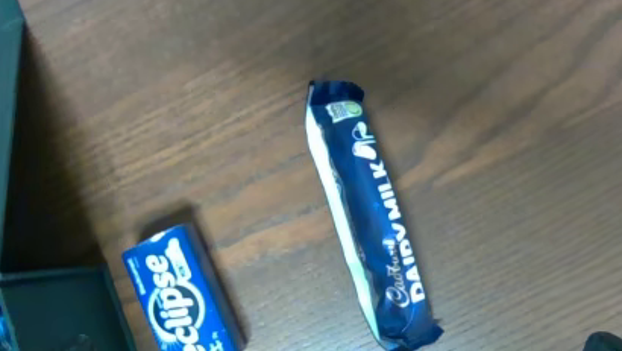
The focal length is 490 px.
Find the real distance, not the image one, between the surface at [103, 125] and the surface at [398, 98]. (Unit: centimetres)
The distance is about 17.8cm.
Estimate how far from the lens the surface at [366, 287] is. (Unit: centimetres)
Depth: 25.1cm.
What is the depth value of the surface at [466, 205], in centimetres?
Its depth is about 26.5cm.
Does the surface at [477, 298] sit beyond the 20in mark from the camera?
no
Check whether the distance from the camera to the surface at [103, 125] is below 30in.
yes
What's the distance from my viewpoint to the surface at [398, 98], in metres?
Looks like 0.278m.
